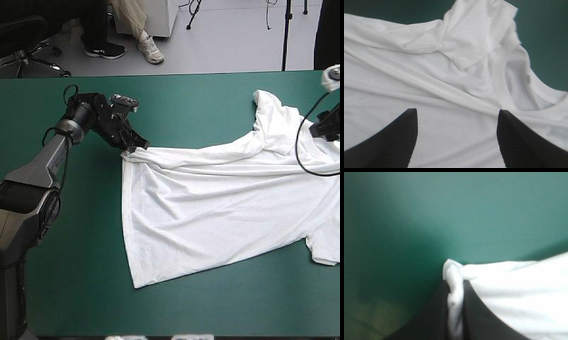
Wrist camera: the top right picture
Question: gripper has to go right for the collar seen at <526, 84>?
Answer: yes

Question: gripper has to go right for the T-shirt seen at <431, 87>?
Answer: no

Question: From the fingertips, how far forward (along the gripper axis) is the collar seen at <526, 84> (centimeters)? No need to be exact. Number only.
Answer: 20

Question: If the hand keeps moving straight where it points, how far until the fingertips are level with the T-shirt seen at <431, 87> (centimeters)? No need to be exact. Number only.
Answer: 20

